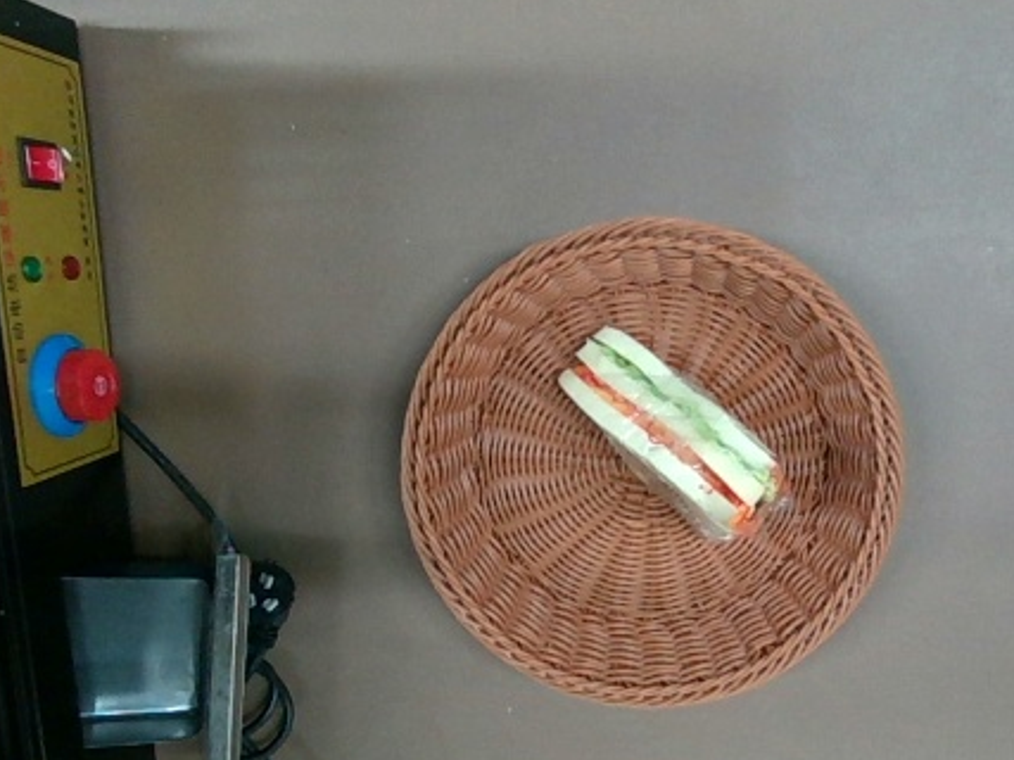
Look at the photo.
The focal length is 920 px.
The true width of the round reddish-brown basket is 29.1 cm.
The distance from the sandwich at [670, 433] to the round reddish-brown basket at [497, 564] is 16.0 cm.
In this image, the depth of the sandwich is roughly 48.9 cm.
